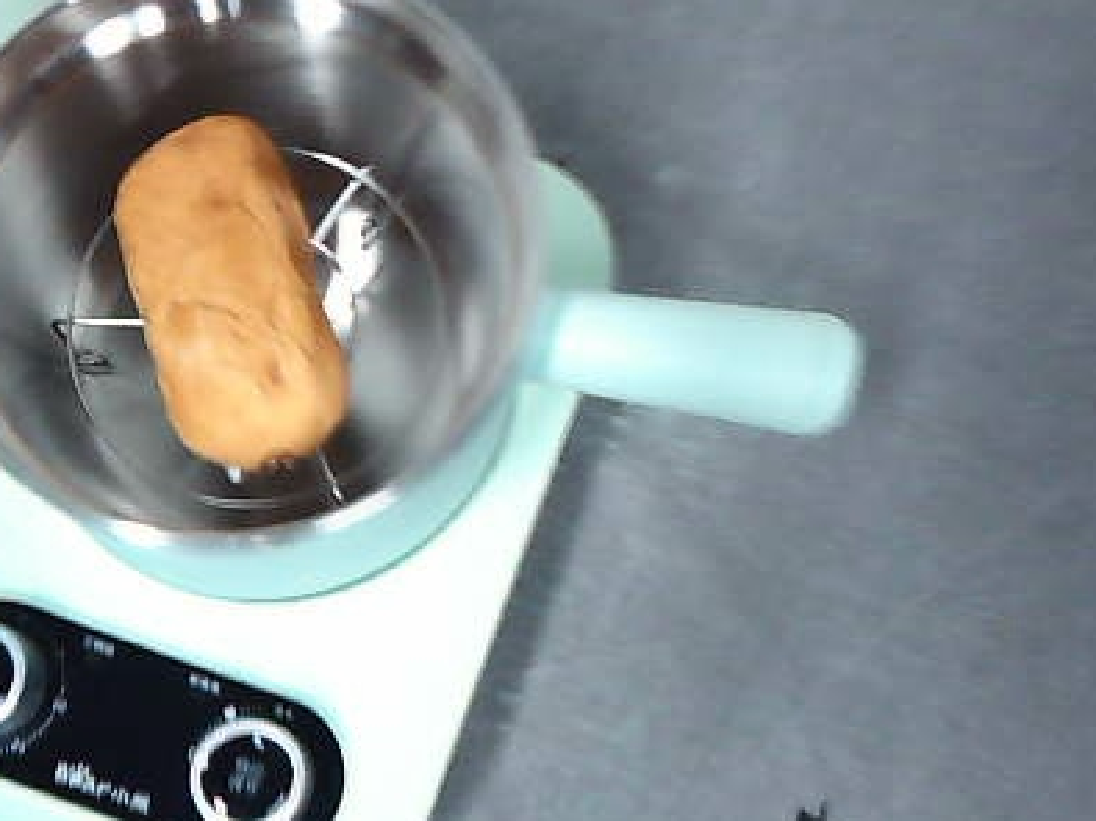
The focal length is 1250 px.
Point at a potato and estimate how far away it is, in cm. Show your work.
Location: (209, 217)
Endpoints: (184, 129), (275, 458)
Size in pixels = sqrt((275 - 184)**2 + (458 - 129)**2) = 341 px
True size ~ 8.6 cm
Depth = focal length * true size / size in pixels = 1250 * 8.6 / 341 = 31.5 cm
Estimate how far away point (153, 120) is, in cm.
33.2
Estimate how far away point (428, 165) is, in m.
0.332
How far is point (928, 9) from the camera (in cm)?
47.0
